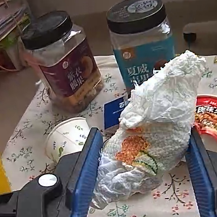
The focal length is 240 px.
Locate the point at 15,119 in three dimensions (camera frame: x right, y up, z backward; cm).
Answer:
(-38.6, -5.2, -96.1)

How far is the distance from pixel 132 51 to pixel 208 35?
30.70 inches

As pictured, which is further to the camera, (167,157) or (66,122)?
(66,122)

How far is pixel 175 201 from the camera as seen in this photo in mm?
284

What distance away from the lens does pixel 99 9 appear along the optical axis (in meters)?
1.28

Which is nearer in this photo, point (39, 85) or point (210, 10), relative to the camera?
point (39, 85)

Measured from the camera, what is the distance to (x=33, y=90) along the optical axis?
3.538ft

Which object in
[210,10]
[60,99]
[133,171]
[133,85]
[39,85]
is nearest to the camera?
[133,171]

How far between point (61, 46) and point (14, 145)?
0.21m

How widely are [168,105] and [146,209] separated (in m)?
0.23

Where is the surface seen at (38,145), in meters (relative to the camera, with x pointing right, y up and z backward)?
(-0.127, -0.068, -0.426)

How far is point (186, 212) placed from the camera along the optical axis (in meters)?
0.27

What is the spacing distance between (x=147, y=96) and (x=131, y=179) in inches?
1.46

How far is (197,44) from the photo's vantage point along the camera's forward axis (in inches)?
37.81

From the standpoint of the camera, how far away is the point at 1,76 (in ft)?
4.16

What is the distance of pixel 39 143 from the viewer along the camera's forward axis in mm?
429

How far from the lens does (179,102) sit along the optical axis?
4.13 inches

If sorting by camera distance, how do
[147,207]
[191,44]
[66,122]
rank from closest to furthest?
[147,207]
[66,122]
[191,44]

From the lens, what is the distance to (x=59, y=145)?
0.34m

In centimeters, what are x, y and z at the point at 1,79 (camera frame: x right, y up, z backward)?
(-59.5, 14.3, -124.6)

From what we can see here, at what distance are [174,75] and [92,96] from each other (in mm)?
367

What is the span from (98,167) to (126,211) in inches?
8.51

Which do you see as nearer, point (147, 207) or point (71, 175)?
point (71, 175)
